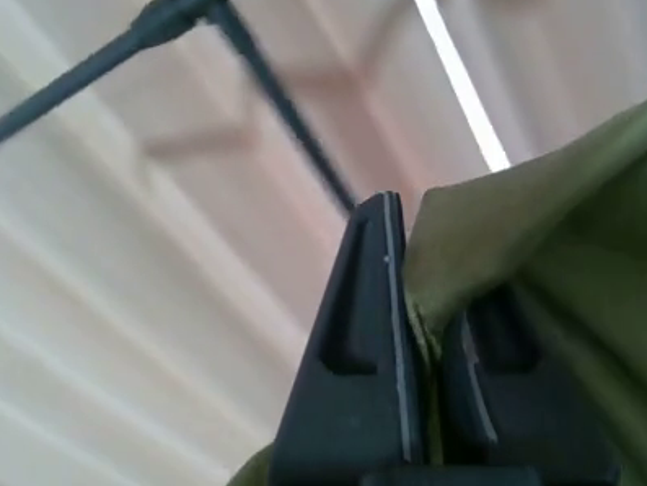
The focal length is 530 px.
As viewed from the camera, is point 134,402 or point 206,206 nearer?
point 206,206

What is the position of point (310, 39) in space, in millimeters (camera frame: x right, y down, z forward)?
(-15, -246, 652)

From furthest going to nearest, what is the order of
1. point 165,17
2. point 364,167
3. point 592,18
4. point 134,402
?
point 134,402 > point 364,167 > point 592,18 > point 165,17

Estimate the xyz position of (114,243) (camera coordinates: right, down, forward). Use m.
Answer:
(-0.301, 0.000, 0.815)

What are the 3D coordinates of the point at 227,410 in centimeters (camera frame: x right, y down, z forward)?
(-17.9, 31.4, 104.4)

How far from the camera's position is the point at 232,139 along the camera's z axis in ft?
2.39

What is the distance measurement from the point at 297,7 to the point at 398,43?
0.409 ft

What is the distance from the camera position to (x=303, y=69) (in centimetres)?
66.3

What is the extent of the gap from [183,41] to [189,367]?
0.56m

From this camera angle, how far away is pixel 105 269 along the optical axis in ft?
2.76

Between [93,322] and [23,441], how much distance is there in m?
0.40

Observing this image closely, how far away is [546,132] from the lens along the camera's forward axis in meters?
0.69

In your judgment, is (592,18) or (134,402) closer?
(592,18)

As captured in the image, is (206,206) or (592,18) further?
(206,206)

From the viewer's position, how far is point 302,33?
0.65 metres

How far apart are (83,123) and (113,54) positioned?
0.24 metres

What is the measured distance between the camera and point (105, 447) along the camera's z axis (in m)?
1.13

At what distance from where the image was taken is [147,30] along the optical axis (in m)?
0.46

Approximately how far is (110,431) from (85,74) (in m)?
0.81

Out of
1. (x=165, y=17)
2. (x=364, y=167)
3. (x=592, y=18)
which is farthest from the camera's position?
(x=364, y=167)

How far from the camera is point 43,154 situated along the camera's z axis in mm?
732

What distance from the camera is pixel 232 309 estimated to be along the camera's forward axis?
0.89m

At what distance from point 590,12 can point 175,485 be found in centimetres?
119.2
